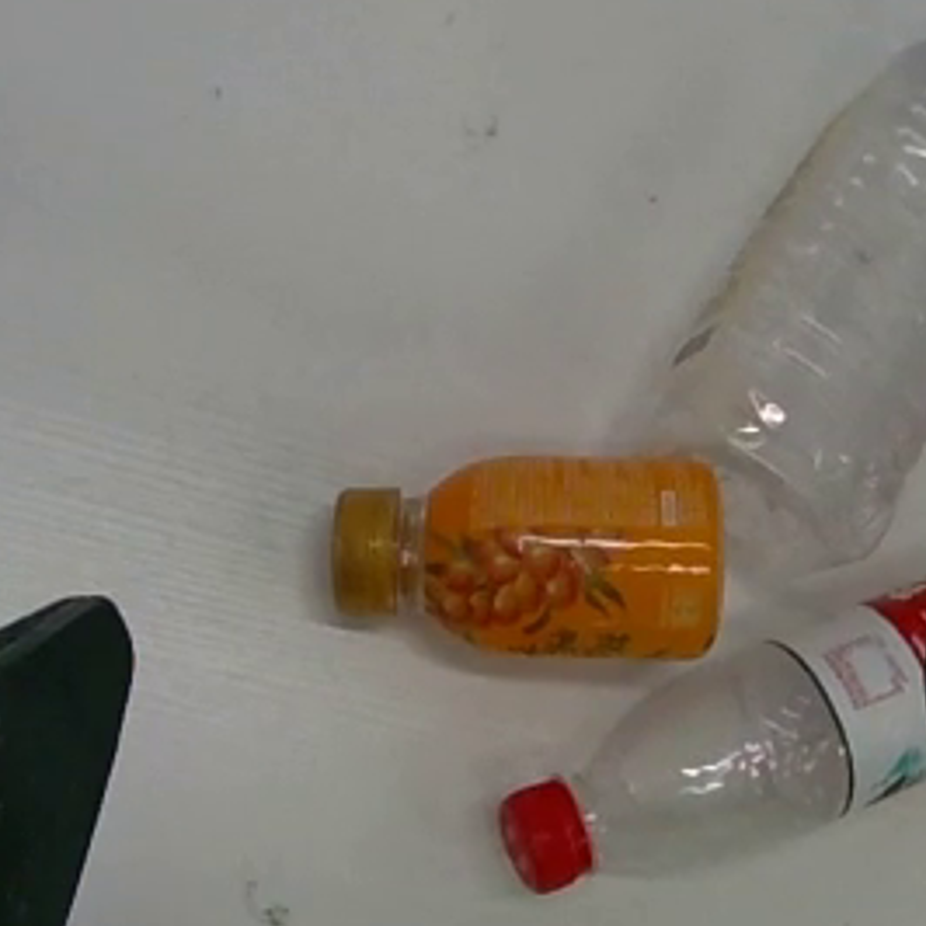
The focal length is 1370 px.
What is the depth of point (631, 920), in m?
0.45
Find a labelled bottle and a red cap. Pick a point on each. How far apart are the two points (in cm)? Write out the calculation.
Labelled bottle: pixel (805, 729), depth ~ 41.8 cm
Red cap: pixel (541, 823), depth ~ 40.3 cm
Offset in the image plane ~ 8.5 cm
Depth offset = 41.8 - 40.3 = 1.5 cm
Total distance = sqrt(offset in the image plane**2 + depth offset**2) = sqrt(8.5**2 + 1.5**2) = 8.6 cm
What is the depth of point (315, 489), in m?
0.44
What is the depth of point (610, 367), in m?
0.48
